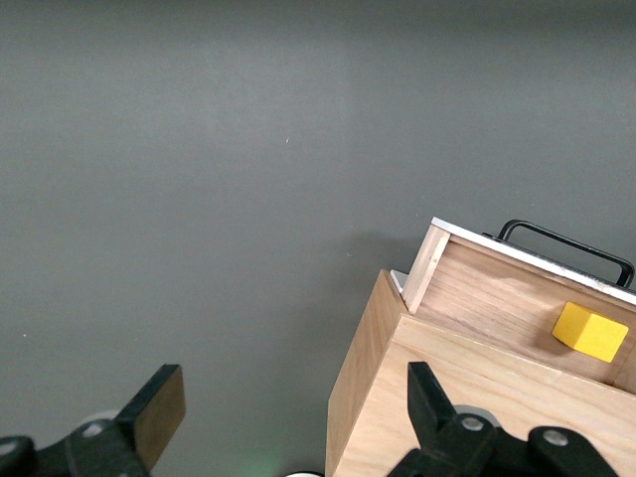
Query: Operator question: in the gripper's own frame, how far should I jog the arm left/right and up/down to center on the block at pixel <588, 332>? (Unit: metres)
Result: right by 0.329 m; down by 0.070 m
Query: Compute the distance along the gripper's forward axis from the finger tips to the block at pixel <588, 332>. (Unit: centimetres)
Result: 28.6 cm
